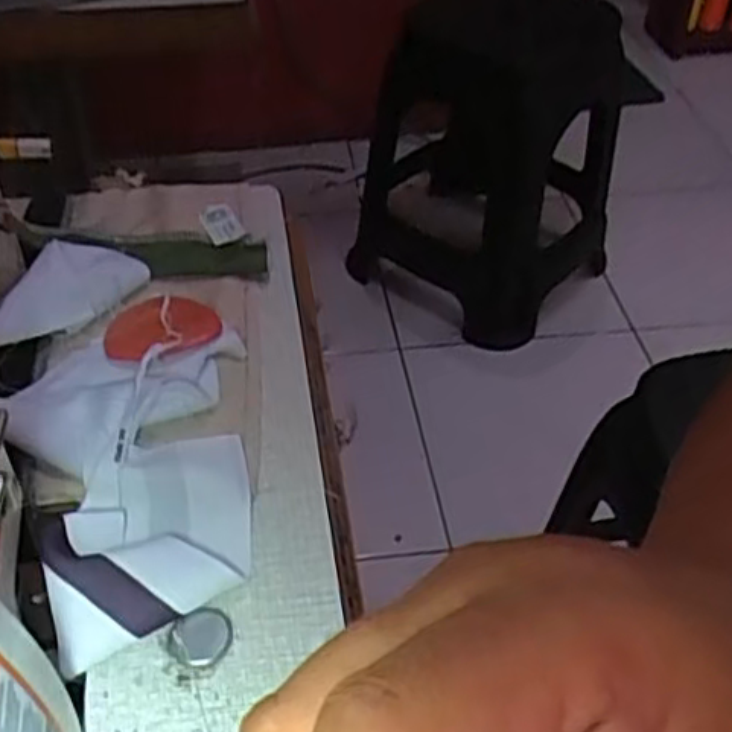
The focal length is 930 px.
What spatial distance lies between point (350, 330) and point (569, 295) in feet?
1.276

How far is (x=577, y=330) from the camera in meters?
1.664

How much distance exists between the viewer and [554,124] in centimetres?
143.8

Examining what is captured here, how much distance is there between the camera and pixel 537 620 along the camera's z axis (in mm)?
146

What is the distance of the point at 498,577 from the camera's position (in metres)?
0.160

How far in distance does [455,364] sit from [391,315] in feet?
0.487

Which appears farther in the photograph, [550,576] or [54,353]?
[54,353]

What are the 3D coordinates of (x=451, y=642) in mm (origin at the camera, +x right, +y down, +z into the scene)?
(13, 43, 143)

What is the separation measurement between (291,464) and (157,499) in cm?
5.6

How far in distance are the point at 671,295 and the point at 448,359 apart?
62.5 centimetres

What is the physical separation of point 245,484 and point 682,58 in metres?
2.243

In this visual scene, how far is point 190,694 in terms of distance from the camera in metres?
0.305

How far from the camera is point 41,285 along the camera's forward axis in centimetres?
42.2

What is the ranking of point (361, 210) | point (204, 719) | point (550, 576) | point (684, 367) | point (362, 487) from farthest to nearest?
point (361, 210), point (362, 487), point (684, 367), point (204, 719), point (550, 576)

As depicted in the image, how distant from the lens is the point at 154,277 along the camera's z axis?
0.452 meters

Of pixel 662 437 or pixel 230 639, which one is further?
pixel 662 437

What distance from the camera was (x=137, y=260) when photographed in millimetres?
454

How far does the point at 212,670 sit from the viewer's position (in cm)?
31.1

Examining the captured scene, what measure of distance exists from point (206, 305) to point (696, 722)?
0.322 meters

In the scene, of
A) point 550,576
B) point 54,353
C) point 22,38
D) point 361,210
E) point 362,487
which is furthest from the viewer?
point 361,210

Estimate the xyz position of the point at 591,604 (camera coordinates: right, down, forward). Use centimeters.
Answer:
(3.6, 3.8, 15.0)

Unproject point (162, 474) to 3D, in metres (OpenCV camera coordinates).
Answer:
(-0.080, 0.043, 0.362)

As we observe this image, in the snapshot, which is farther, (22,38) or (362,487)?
(362,487)
